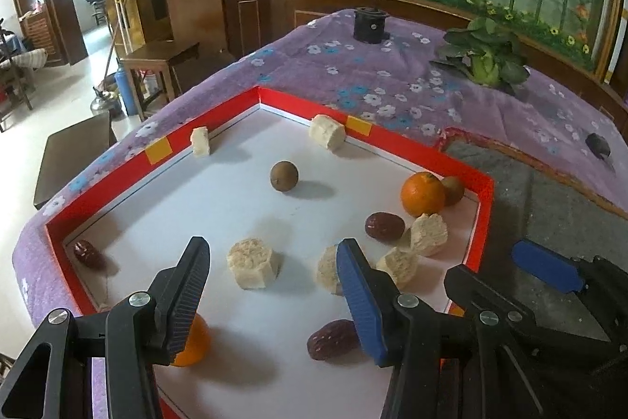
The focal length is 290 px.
Question: If the leafy plant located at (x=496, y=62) were knocked directly away from the beige chunk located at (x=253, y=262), would it slide toward the right or left edge of the picture?
Answer: right

Question: After swapping the positions of the beige chunk and the leafy plant in an editor, which side of the beige chunk is the leafy plant on, right or left?
Answer: left

Question: Scanning the photo from top to bottom, which of the leafy plant or the beige chunk would you reach last?
Answer: the beige chunk

